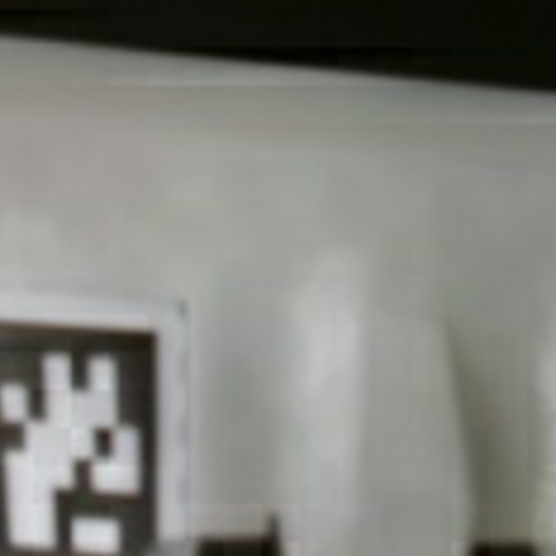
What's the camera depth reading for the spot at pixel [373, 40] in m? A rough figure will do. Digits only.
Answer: 0.09
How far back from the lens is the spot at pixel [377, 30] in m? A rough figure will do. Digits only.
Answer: 0.09
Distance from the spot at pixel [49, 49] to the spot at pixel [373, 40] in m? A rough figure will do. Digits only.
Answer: 0.04
